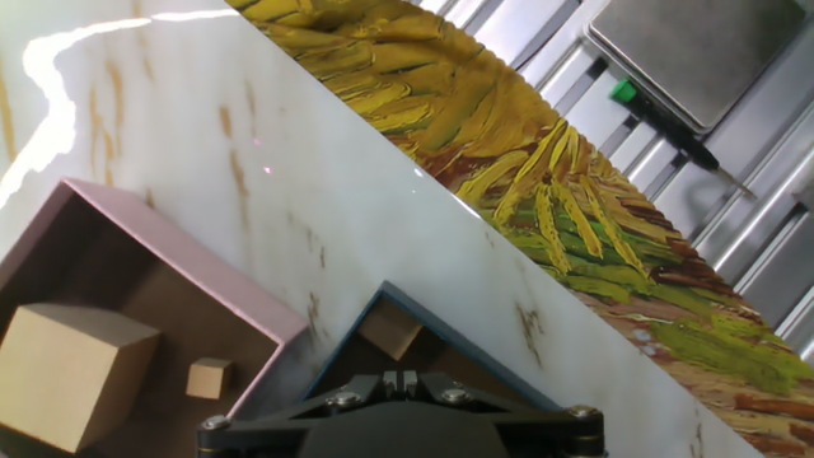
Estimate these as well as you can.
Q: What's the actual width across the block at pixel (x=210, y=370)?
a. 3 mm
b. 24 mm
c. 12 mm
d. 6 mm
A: b.
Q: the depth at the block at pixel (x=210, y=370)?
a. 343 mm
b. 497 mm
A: a.
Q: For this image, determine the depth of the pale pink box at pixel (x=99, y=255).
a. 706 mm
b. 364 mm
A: b.
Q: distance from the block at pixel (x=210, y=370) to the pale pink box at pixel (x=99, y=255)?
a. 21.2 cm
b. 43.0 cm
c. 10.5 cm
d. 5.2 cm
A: c.
